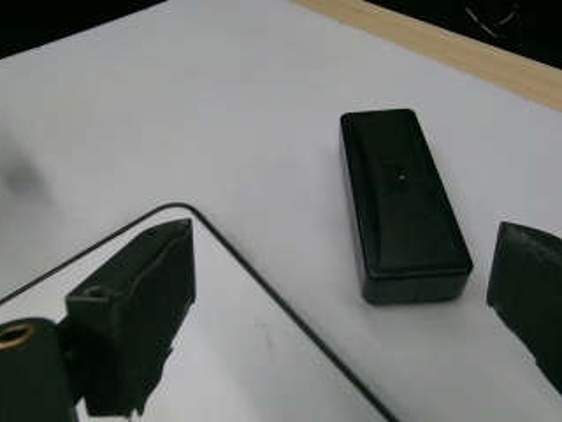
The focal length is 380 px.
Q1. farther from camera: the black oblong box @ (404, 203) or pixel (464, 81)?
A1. Pixel (464, 81)

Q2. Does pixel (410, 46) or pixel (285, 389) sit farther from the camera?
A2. Pixel (410, 46)

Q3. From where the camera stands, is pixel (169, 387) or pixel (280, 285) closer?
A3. Pixel (169, 387)

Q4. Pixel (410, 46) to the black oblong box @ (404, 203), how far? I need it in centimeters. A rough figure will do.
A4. ~27 cm

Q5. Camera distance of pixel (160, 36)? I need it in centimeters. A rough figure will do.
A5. ~42 cm

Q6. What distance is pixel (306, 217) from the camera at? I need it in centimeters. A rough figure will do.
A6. ~23 cm

